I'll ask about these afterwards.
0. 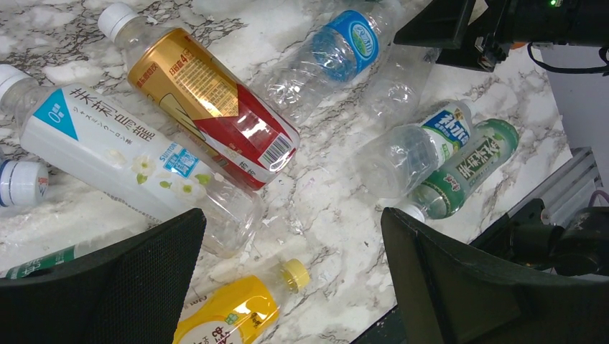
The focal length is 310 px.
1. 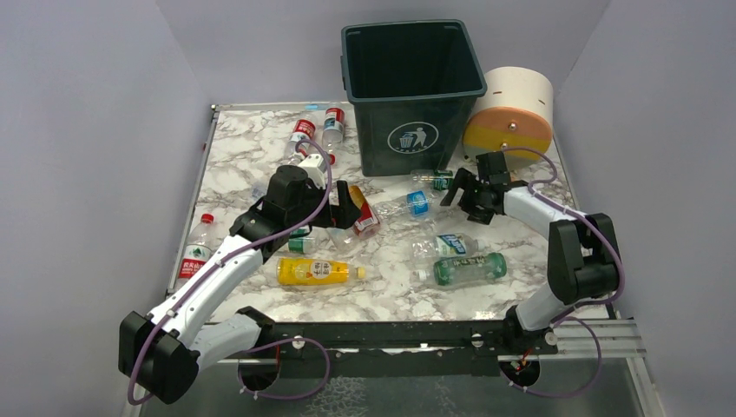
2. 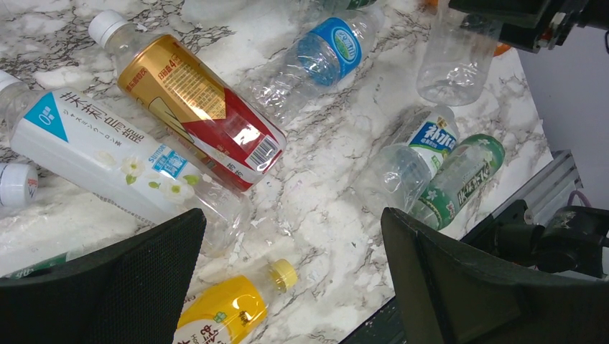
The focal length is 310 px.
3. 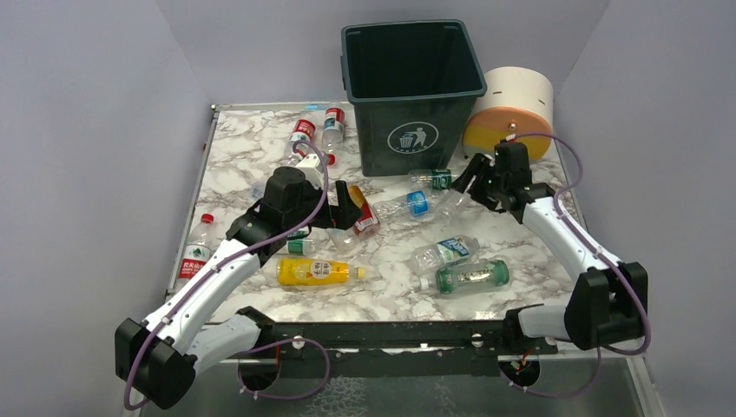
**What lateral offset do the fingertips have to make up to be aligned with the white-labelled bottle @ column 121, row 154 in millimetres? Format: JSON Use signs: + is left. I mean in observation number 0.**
{"left_mm": 123}

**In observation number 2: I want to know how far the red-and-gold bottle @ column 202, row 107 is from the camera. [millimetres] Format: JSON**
{"estimate_mm": 254}

